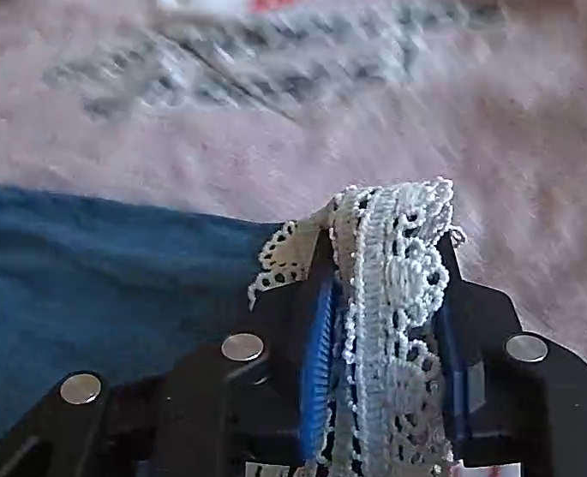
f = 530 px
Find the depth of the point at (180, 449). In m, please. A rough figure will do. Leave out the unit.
0.06

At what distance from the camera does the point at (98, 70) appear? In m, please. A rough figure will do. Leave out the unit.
0.29

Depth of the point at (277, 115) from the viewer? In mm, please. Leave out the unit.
206

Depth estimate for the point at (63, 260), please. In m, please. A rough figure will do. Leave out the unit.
0.20

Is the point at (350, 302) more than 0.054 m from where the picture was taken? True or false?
True.

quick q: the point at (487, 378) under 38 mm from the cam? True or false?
False.

